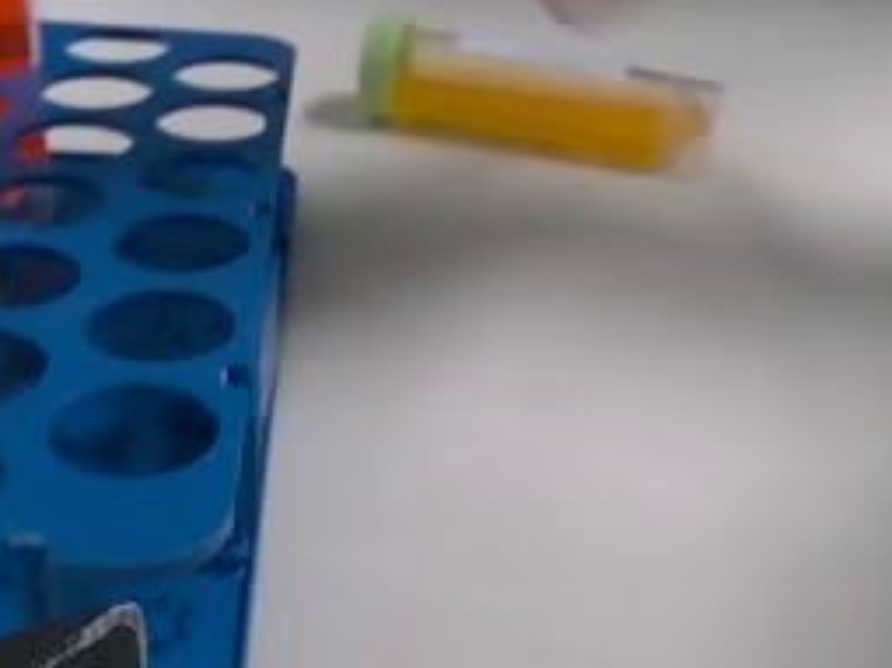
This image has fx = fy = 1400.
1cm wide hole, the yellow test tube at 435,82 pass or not no
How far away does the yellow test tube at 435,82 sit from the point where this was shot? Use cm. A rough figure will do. approximately 46cm
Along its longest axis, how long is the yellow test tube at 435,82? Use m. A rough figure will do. approximately 0.12m
